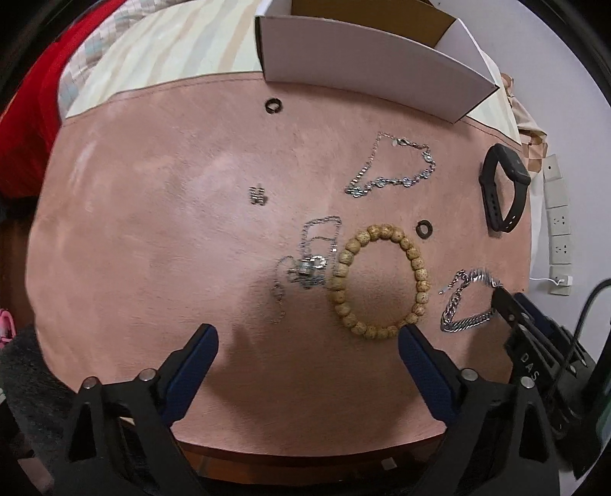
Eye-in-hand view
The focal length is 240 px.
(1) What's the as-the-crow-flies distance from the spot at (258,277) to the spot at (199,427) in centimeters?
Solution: 13.6
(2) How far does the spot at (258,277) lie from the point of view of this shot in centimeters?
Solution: 14.6
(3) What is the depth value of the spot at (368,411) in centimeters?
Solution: 14.9
